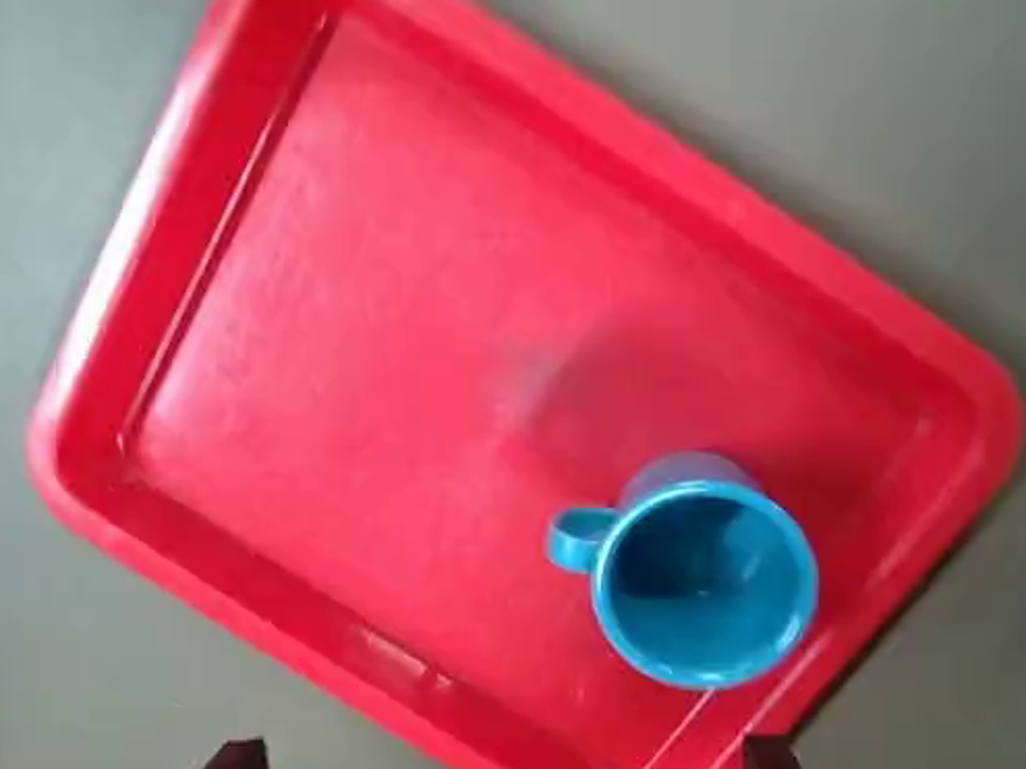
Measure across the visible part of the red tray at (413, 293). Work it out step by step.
Physical size ≈ 33.0 cm
Edge pixels: (139, 176), (853, 656)
Size in pixels = √((853 - 139)² + (656 - 176)²) = 860 px
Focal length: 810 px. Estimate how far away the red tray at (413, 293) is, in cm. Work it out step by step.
Depth = focal length · physical size / size in pixels = 810 · 33.0 / 860 = 31.1 cm
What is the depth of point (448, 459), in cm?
34.5
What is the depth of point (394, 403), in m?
0.341
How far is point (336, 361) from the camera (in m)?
0.339
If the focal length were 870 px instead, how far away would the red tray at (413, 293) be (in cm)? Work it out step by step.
Depth = focal length · physical size / size in pixels = 870 · 33.0 / 860 = 33.4 cm
